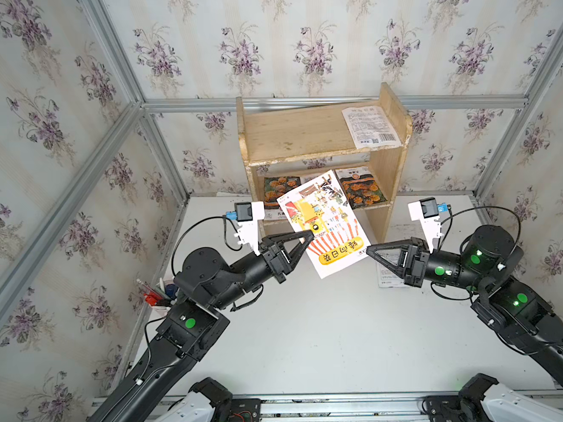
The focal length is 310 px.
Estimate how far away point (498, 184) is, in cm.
117.9
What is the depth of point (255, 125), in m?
0.794
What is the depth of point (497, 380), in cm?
65.9
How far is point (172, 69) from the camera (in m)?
0.900
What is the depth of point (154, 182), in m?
1.073
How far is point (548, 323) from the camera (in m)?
0.457
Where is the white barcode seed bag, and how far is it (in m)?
(367, 125), 0.782 m
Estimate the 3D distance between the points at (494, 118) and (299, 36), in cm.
68.1
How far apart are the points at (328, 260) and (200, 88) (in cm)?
71.4
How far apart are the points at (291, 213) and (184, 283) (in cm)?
21.4
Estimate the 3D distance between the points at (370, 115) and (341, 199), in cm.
36.4
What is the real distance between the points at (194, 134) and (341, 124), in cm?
55.9
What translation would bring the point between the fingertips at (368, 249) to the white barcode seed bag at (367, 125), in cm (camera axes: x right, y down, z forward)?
2.9, -29.4, 21.3
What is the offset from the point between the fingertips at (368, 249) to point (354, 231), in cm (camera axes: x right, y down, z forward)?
-2.5, -3.4, -0.4
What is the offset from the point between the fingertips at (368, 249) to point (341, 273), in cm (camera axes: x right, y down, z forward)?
-4.9, 4.4, 0.9
